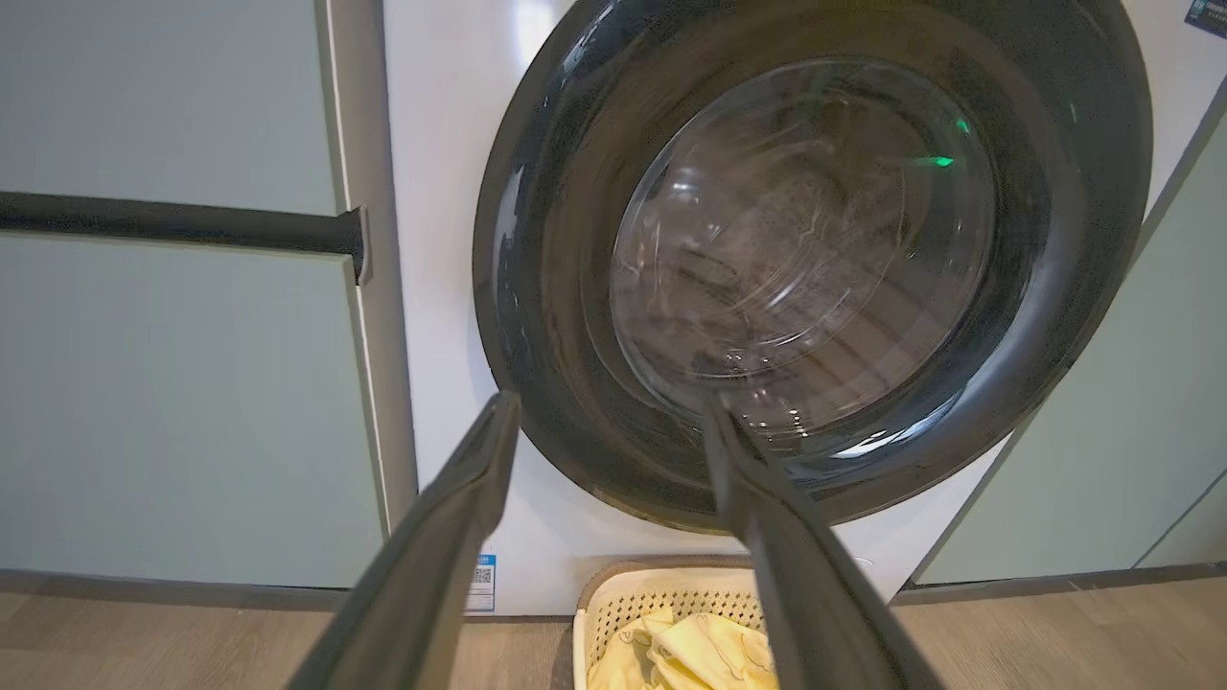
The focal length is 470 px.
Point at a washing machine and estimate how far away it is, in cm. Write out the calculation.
Location: (777, 204)
Endpoints: (405, 307), (1106, 307)
Size in pixels = 1106 - 405 = 701 px
Actual size ≈ 52.4 cm
Distance from the camera = focal length · actual size / size in pixels = 470 · 52.4 / 701 = 35.1 cm
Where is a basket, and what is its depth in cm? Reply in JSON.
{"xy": [692, 583], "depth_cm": 51.5}
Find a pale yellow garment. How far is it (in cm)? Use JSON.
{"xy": [709, 655], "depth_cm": 43.8}
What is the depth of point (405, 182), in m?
0.31
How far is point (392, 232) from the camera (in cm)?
33.8
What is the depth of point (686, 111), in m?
0.30
